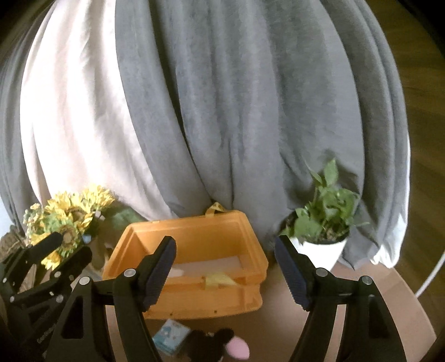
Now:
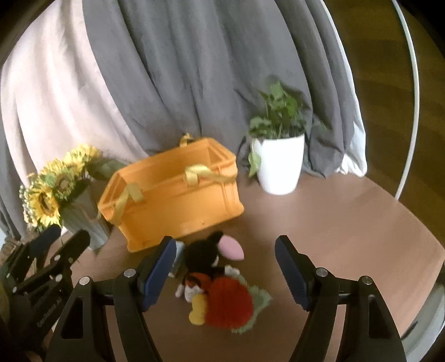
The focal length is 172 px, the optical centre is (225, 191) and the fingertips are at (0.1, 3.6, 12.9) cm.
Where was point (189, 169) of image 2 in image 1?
[209, 276]
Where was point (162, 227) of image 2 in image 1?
[171, 307]
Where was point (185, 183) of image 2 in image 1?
[203, 287]
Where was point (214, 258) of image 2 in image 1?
[218, 358]
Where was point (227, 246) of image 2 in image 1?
[234, 347]
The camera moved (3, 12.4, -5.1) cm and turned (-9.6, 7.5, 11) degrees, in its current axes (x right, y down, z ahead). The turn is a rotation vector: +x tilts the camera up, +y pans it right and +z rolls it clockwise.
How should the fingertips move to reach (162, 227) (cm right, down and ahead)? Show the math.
In image 1: (171, 307)
Lens distortion: too large to triangulate
Estimated depth ≈ 34.4 cm
Right of the camera ≈ -13.3 cm
Down from the camera ≈ 7.6 cm
Offset = (right, down, depth) - fingertips = (-13.3, 7.6, 34.4) - (0.1, 3.6, 12.9) = (-13.4, 4.0, 21.5) cm
If I closed now, would that point be between the fingertips? no
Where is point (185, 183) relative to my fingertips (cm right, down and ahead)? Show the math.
In image 1: (203, 287)
Lens distortion: too large to triangulate
Estimated depth ≈ 30.0 cm
Right of the camera = (x - centre x) * depth / focal length = (185 - 225) * 30.0 / 172 = -7.0 cm
Down from the camera = (y - centre y) * depth / focal length = (183 - 191) * 30.0 / 172 = -1.4 cm
Offset = (right, down, depth) - fingertips = (-7.0, -1.4, 30.0) - (0.1, 3.6, 12.9) = (-7.1, -5.0, 17.1) cm
If I closed now, would that point be between the fingertips? no
